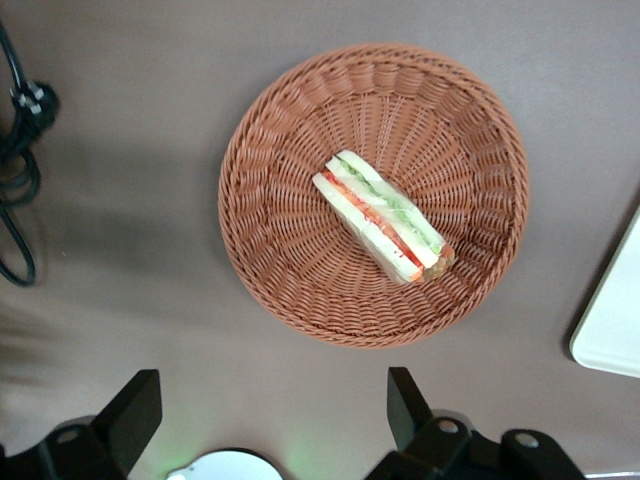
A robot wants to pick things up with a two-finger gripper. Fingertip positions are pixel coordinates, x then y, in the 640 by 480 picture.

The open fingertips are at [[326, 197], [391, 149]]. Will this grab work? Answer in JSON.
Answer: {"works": false, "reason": "slips"}

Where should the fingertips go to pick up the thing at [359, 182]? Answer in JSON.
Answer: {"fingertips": [[374, 274], [448, 224]]}

